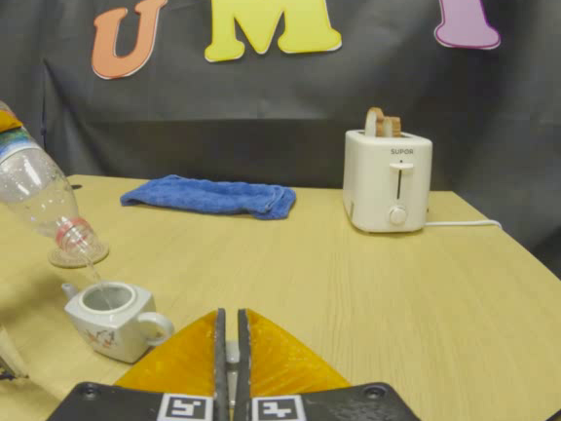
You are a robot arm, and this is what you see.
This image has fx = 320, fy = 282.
How far is it from the bottle at (34, 191) over to the white toaster at (389, 181)? In m, please. Answer in JSON.
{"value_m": 0.46}
What's the z-distance of the white toaster at (389, 181) from the camera? In m, please. Answer in JSON.
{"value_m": 0.48}
If I'm looking through this camera, how far away is pixel (321, 352)? In m, please. Answer in JSON.
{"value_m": 0.26}
Identify the one closer to the camera: the bottle at (34, 191) or pixel (303, 176). Answer in JSON.
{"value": "bottle at (34, 191)"}
How much more distant from the viewpoint is pixel (55, 100) than pixel (435, 107)? In m, please. Answer in JSON.
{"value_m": 0.35}
Give the 3D distance separating pixel (321, 352) and pixel (59, 90). In m, please. Answer in JSON.
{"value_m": 1.32}
What's the distance to pixel (51, 63) from the camera position? In m, please. Answer in JSON.
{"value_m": 0.92}
What's the camera depth reading for pixel (59, 90)? In m, please. Answer in JSON.
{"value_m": 0.95}
